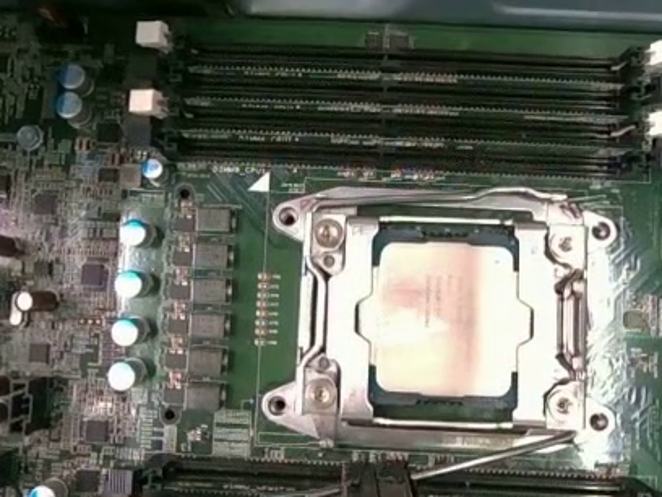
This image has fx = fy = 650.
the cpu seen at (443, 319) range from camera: 0.184 m
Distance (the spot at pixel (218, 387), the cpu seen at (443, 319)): 0.067 m
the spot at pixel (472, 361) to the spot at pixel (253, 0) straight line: 0.127 m
